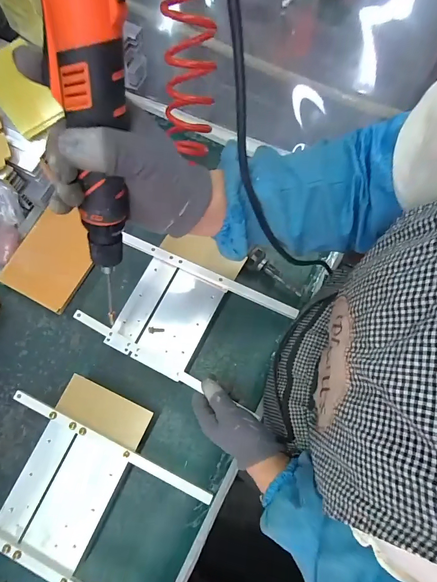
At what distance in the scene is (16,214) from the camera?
0.474 m

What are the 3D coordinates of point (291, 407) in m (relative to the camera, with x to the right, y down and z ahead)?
(0.085, 0.146, 0.378)

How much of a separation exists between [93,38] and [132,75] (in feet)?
1.758

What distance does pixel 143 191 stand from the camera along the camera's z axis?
24.2 centimetres

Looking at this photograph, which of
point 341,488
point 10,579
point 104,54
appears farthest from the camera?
point 10,579

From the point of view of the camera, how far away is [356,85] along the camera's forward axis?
0.713 m

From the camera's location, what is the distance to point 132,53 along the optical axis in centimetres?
61.9

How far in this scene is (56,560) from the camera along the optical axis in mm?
327

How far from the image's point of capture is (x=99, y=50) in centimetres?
19.0

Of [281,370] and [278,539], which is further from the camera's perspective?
[281,370]

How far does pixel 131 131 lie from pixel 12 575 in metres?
0.574

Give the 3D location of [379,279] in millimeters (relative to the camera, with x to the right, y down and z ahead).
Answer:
(115, -4, 247)

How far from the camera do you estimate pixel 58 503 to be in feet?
1.154

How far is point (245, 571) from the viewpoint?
91.4 centimetres

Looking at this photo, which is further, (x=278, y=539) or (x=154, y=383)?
(x=154, y=383)

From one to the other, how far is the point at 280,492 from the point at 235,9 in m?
0.377

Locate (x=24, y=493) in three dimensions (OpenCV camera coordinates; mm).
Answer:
(-254, 266, 353)

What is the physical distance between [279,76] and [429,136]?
20.91 inches

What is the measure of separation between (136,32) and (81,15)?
525 millimetres

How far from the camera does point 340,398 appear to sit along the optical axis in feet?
0.811

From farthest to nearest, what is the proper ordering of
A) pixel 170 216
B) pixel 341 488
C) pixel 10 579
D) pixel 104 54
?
pixel 10 579
pixel 170 216
pixel 341 488
pixel 104 54

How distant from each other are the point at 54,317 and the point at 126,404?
7.95 inches
